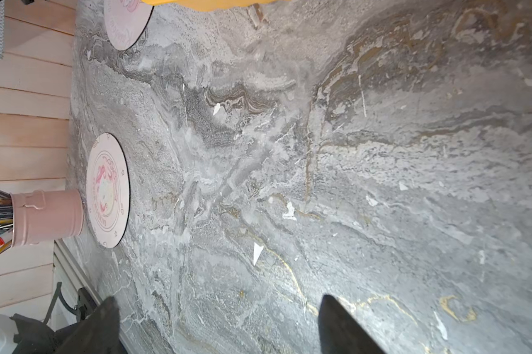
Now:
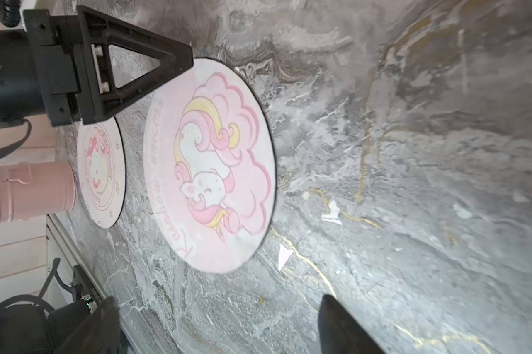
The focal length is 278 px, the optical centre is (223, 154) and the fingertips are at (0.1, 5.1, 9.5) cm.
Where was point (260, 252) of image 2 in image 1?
[239, 251]
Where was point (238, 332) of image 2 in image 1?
[224, 326]
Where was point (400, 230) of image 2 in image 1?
[334, 219]
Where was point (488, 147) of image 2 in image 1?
[382, 153]
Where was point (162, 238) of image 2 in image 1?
[161, 250]
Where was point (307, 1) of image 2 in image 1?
[265, 55]
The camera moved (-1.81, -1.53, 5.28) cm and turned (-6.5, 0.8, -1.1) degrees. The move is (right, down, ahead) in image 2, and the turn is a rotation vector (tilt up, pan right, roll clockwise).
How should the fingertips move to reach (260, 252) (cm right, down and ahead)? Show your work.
In image 1: (239, 251)
Lens distortion: small
Corrected for the turn = (239, 251) rotated by (6.5, -0.8, 1.1) degrees = (233, 217)
Disparity in y = 217 - 252 = -35 px
Pixels from centre = 217 - 154 = 63 px
Depth = (focal length * move down - pixels from centre * move ahead) / disparity = (278 * (-1.53) - 63 * 5.28) / (-35) = (-425.34 - 332.64) / (-35) = -757.98 / (-35) = 21.7 cm
Right of the camera ~ 2.9 cm
Down from the camera ~ 7.1 cm
From the fingertips = (right, down, depth) - fingertips = (2.9, 7.1, 21.7) - (0.1, 5.1, 9.5) = (2.8, 2.0, 12.2) cm
Between the fingers? no
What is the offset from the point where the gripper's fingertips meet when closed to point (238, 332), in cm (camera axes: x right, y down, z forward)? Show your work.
In image 1: (224, 326)
Lens distortion: small
Corrected for the turn = (224, 326) rotated by (6.5, -0.8, 1.1) degrees = (217, 285)
Disparity in y = 285 - 332 = -47 px
Pixels from centre = 285 - 154 = 131 px
Depth = (focal length * move down - pixels from centre * move ahead) / disparity = (278 * (-1.53) - 131 * 5.28) / (-47) = (-425.34 - 691.68) / (-47) = -1117.02 / (-47) = 23.8 cm
Right of the camera ~ 1.3 cm
Down from the camera ~ 14.3 cm
From the fingertips = (right, down, depth) - fingertips = (1.3, 14.3, 23.8) - (0.1, 5.1, 9.5) = (1.2, 9.2, 14.3) cm
Between the fingers? no
